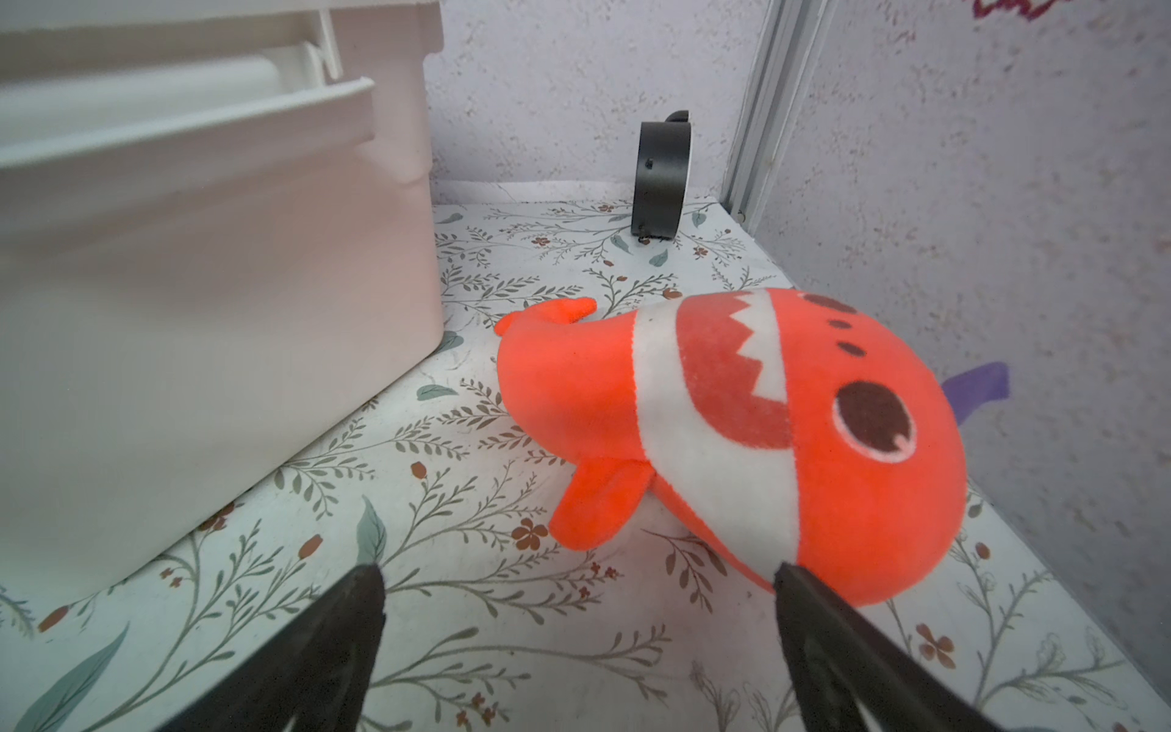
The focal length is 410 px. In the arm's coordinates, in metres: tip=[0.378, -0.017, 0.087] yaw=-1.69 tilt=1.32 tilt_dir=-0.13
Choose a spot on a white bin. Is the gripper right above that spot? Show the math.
White bin: pixel (221, 270)
Going straight down, the gripper lands at: (572, 684)
Error right in the picture ≈ -0.114 m
Error up in the picture ≈ 0.080 m
Picture right, in the arm's axes = (cos(yaw), sin(yaw)) = (cos(-1.69), sin(-1.69)) = (-0.119, -0.993)
Picture up, in the arm's axes = (-sin(yaw), cos(yaw)) = (0.993, -0.119)
Move = error right × picture right + error up × picture up = -0.114 × (-0.119, -0.993) + 0.080 × (0.993, -0.119) = (0.093, 0.104) m
Goal = tip + move = (0.378, -0.017) + (0.093, 0.104) = (0.471, 0.087) m
Distance to move = √(0.093² + 0.104²) = 0.140 m
Lined up (within 0.02 m)? 0.140 ≥ 0.02, so no
